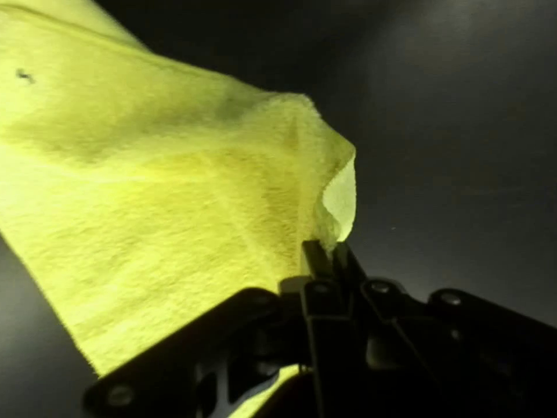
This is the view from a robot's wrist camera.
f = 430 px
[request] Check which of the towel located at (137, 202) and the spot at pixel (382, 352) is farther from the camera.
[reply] the towel located at (137, 202)
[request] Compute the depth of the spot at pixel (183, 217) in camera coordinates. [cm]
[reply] roughly 24.4 centimeters
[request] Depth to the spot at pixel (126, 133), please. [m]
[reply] roughly 0.232 meters
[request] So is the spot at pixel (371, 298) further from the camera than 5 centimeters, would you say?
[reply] yes
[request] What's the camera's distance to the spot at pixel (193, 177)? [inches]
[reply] roughly 9.4 inches
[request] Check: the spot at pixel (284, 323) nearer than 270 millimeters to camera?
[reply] yes
